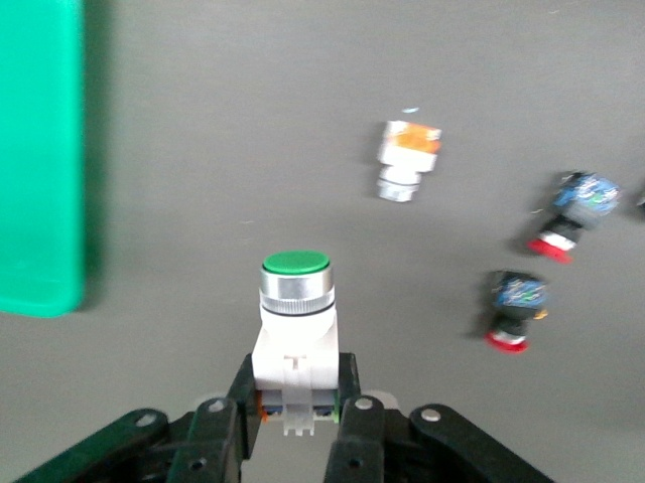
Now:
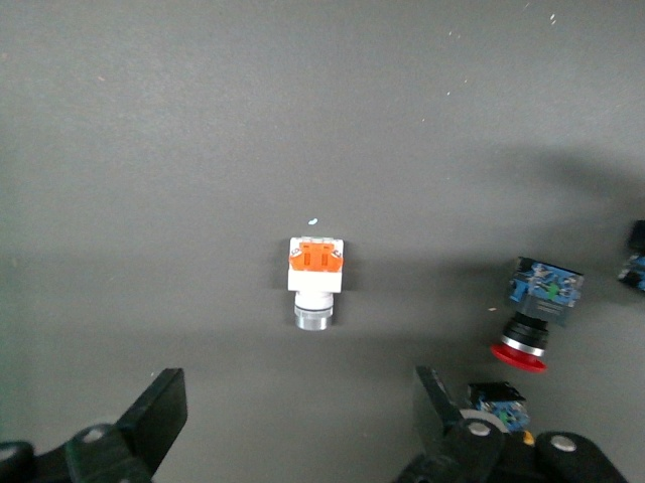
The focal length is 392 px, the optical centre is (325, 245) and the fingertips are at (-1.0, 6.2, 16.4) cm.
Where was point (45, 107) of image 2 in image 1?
out of view
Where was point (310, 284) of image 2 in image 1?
[406, 160]
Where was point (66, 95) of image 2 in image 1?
out of view
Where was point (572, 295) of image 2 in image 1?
[611, 204]
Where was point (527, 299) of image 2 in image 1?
[571, 205]
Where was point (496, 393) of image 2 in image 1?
[525, 277]
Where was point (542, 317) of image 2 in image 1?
[579, 221]
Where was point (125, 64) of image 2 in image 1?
out of view
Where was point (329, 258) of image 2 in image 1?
[425, 141]
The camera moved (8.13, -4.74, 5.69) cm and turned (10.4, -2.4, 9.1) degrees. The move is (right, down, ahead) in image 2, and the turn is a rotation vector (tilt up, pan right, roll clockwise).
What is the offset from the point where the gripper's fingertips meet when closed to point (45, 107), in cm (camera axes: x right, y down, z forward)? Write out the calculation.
In image 1: out of view, so can't triangulate
Estimated depth ≈ 27.2 cm
Right of the camera ≈ -19.7 cm
Down from the camera ≈ -9.8 cm
From the fingertips = (right, down, depth) - fingertips = (-19.7, -9.8, 27.2) - (-1.0, 6.2, 16.4) = (-18.7, -16.0, 10.8) cm
Between the fingers? no
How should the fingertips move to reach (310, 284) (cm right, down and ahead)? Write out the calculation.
In image 1: (406, 160)
Lens distortion: small
With the camera's turn undone = (406, 160) rotated by (-10.4, 2.4, -9.1) degrees = (412, 219)
Parallax in x = 412 - 310 = 102 px
Pixels from centre = 412 - 325 = 87 px
Depth = (focal length · move right - pixels from centre · move ahead) / parallax = (392 · 8.13 - 87 · 5.69) / 102 = (3186.96 - 495.03) / 102 = 2691.93 / 102 = 26.4 cm
Right of the camera = (x - centre x) · depth / focal length = (310 - 325) · 26.4 / 392 = -1.0 cm
Down from the camera = (y - centre y) · depth / focal length = (284 - 245) · 26.4 / 392 = 2.6 cm
From the fingertips = (right, down, depth) - fingertips = (-1.0, 2.6, 26.4) - (-1.0, 6.2, 16.4) = (0.0, -3.6, 10.0) cm
Between the fingers? no
